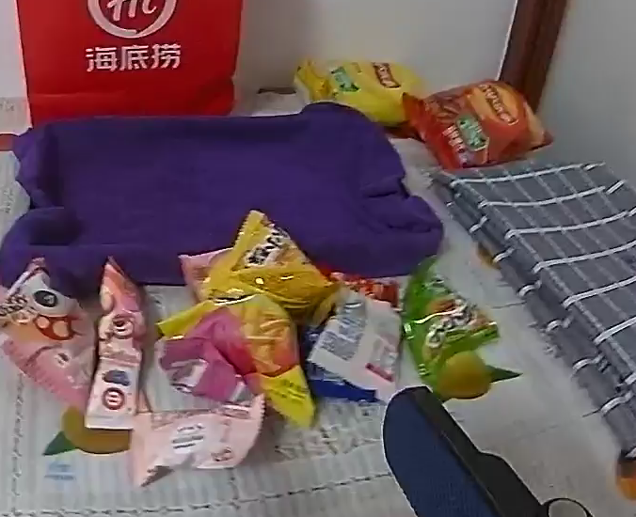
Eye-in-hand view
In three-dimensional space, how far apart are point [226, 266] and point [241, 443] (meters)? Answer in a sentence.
My estimate is 0.132 m.
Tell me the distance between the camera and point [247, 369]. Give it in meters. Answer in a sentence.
It's 0.330 m away.
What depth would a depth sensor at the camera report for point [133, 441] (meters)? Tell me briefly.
Looks like 0.308 m.
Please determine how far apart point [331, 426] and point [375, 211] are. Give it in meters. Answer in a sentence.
My estimate is 0.224 m.
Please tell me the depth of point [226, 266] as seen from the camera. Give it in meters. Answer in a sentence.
It's about 0.382 m away.
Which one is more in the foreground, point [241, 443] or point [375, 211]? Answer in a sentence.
It looks like point [241, 443] is nearer.
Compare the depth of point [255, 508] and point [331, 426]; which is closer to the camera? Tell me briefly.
Point [255, 508], it seems.
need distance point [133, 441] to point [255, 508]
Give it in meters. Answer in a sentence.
It's about 0.080 m.
